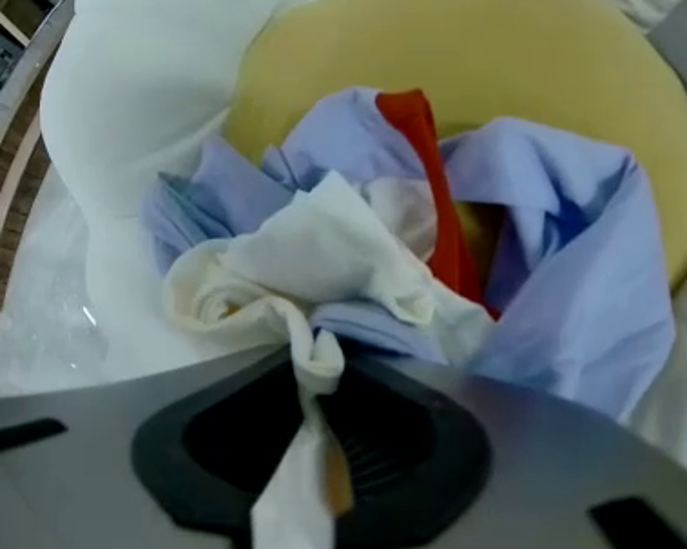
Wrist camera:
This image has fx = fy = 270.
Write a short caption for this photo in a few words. Gripper holding crumpled fabric
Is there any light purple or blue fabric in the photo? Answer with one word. Yes
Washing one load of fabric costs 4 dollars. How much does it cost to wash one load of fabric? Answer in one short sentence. It costs 4 dollars to wash one load.
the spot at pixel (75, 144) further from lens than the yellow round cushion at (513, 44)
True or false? true
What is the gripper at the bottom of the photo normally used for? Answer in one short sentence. It is used for grasping and holding objects.
